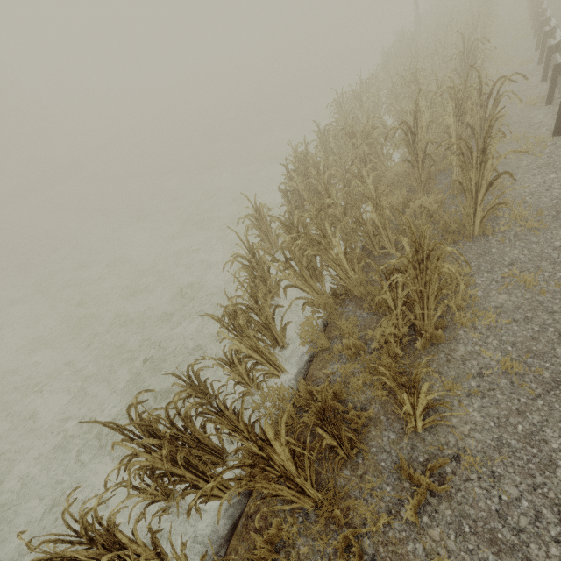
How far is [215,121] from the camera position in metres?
34.4

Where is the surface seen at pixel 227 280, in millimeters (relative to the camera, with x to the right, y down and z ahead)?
(-1439, 12, 7613)

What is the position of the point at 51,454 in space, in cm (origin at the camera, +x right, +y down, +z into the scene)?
(-443, 336, 542)

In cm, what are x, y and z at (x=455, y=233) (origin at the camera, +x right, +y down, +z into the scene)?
(319, -86, 512)

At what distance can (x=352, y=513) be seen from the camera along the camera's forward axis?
2.79 meters

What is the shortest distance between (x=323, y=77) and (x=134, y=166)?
847 inches

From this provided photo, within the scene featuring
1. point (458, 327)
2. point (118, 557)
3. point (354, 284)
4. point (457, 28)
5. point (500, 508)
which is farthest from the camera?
point (457, 28)

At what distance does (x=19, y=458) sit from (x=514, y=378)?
8618mm

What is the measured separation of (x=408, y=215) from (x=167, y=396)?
5791mm

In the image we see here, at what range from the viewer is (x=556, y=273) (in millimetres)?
3871

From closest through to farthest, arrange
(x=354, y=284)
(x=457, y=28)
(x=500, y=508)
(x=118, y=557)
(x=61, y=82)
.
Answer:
1. (x=500, y=508)
2. (x=118, y=557)
3. (x=354, y=284)
4. (x=457, y=28)
5. (x=61, y=82)

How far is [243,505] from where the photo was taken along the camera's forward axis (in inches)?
133

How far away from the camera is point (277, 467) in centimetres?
234

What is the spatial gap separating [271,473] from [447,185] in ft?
21.6

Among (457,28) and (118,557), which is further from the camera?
(457,28)

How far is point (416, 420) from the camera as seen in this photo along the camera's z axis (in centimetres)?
290

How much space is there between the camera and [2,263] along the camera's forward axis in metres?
19.0

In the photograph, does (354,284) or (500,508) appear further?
(354,284)

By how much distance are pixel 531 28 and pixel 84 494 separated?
74.0 ft

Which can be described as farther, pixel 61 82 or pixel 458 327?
pixel 61 82

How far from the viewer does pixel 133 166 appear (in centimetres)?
3009
